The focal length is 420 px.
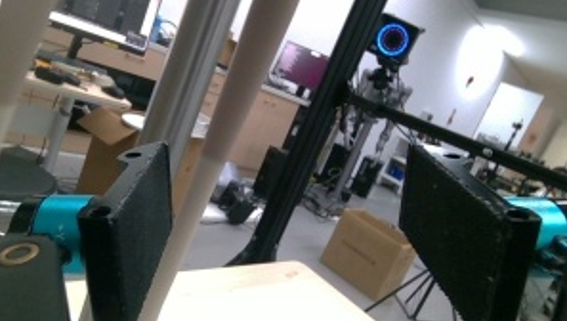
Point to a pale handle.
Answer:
[226,117]

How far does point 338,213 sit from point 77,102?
2379mm

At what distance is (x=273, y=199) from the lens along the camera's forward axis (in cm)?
157.5

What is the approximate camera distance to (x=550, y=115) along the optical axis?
5721 mm

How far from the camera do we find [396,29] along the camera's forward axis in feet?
4.162

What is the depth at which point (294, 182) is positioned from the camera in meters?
1.555

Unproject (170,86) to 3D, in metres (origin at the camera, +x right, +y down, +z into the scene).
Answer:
(-0.042, -0.028, 0.152)

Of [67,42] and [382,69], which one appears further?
[67,42]

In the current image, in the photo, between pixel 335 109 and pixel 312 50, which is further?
pixel 312 50

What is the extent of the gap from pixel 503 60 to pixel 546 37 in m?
0.602

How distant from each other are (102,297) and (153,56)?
2.772 metres

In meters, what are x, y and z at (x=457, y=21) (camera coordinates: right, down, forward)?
(2.306, -1.854, 5.699)

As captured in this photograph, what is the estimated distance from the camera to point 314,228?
10.435 ft

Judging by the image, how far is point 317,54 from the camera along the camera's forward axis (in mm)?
3708

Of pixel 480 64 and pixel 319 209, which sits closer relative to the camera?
pixel 319 209

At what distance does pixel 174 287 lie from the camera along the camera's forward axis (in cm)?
57.6

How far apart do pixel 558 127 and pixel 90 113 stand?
589.1cm

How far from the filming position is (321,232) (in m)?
3.154
